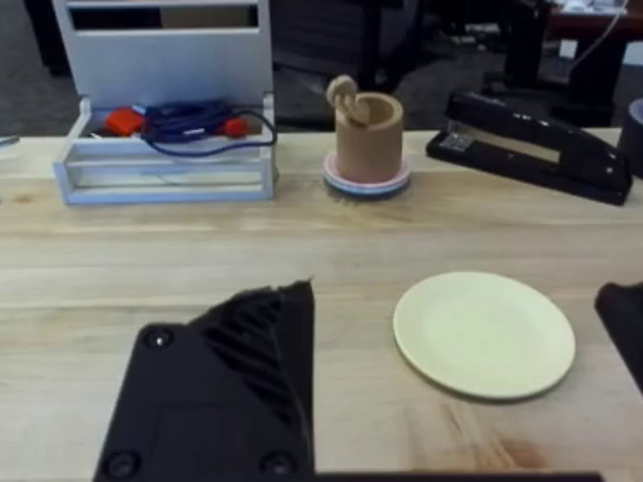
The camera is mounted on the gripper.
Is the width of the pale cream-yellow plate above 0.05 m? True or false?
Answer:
True
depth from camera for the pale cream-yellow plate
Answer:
0.42 m
